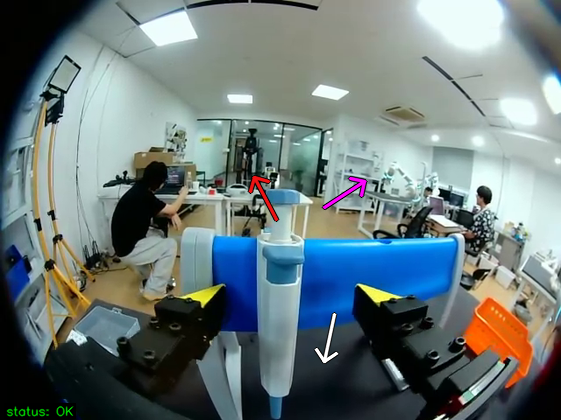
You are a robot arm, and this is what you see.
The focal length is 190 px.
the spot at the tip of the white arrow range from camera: 0.26 metres
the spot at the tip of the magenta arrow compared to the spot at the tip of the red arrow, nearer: the spot at the tip of the red arrow
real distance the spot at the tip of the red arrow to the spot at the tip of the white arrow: 2.87 metres
